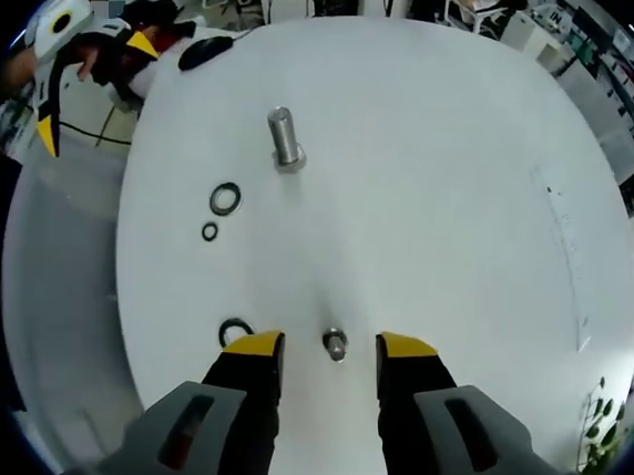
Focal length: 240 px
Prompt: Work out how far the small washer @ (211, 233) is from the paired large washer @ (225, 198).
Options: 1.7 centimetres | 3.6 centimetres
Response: 3.6 centimetres

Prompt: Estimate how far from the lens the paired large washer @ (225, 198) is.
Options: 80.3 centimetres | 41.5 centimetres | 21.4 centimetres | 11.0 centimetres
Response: 21.4 centimetres

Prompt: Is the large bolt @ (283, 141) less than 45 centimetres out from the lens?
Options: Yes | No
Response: Yes

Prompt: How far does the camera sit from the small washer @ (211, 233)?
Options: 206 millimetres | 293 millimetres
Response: 206 millimetres

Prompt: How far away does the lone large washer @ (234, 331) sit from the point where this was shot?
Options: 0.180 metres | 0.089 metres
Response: 0.180 metres

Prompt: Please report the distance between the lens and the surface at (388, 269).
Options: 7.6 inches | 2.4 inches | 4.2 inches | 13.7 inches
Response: 7.6 inches

